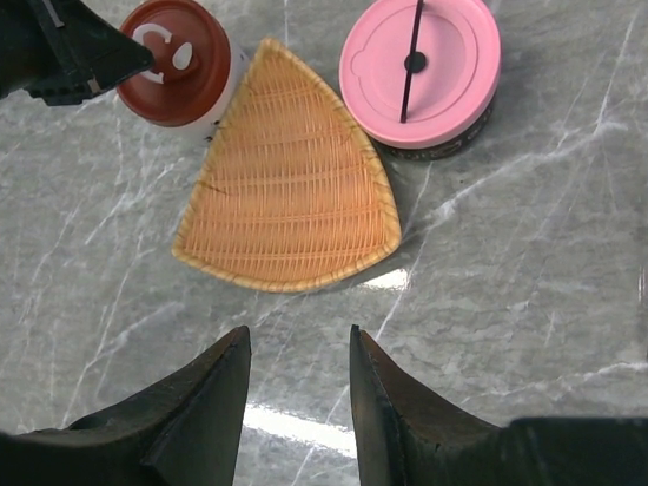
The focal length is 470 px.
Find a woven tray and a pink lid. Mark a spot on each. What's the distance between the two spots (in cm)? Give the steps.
Woven tray: at (290, 211), depth ~ 46.1 cm
Pink lid: at (455, 81), depth ~ 34.4 cm
Gap across the image ~ 15.1 cm
Depth gap = 46.1 - 34.4 = 11.7 cm
Distance = sqrt(gap across the image**2 + depth gap**2) = sqrt(15.1**2 + 11.7**2) = 19.1 cm
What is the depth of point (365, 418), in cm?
10.1
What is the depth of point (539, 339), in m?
0.376
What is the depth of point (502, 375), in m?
0.384
